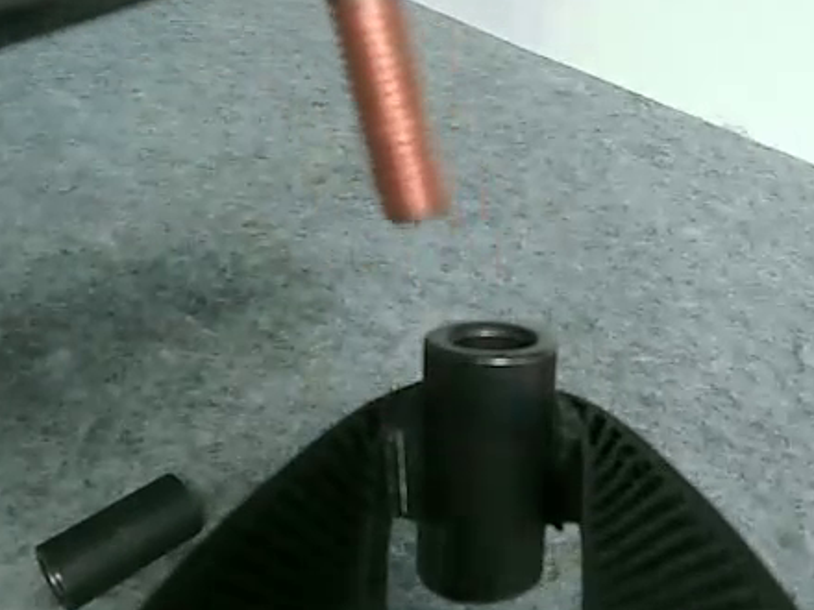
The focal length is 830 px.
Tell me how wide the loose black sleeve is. 17 millimeters.
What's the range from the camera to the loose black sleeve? 202 millimeters.
